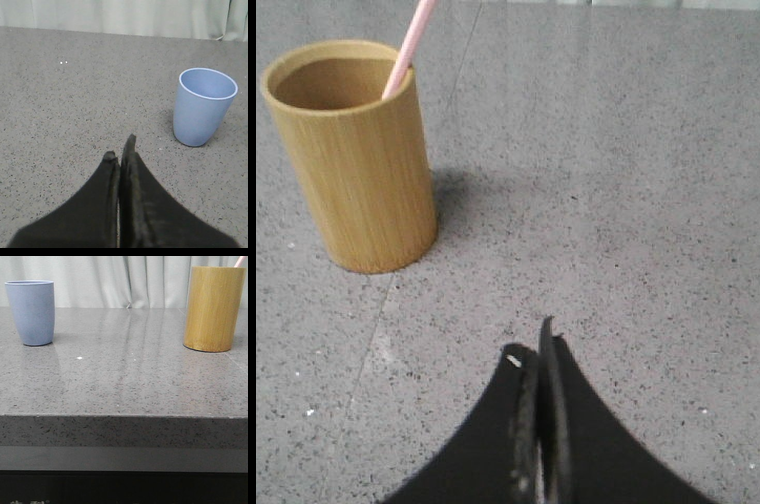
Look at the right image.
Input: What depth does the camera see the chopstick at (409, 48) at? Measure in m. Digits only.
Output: 0.290
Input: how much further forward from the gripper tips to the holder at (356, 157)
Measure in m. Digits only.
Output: 0.187
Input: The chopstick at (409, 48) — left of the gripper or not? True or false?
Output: True
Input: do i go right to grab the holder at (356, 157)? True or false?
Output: False
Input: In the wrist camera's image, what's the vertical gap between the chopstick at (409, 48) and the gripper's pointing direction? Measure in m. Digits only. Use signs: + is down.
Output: -0.069
